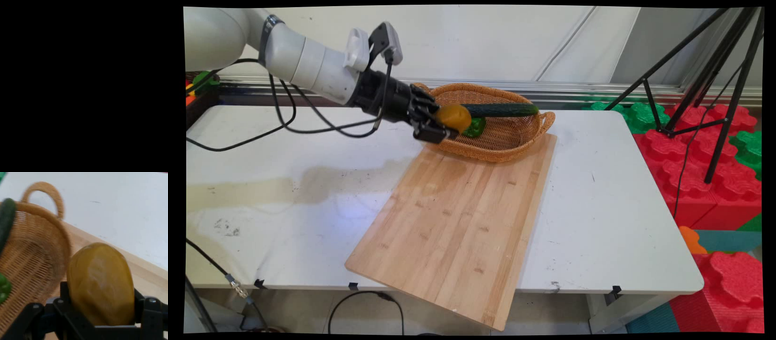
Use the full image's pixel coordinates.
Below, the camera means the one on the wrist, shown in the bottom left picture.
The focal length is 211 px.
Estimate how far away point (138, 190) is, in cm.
59.0
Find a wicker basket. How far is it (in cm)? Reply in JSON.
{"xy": [39, 259], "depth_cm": 45.9}
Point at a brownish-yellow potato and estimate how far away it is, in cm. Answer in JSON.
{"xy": [100, 282], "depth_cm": 14.5}
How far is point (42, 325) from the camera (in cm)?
13.0
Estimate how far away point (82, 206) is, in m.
0.568
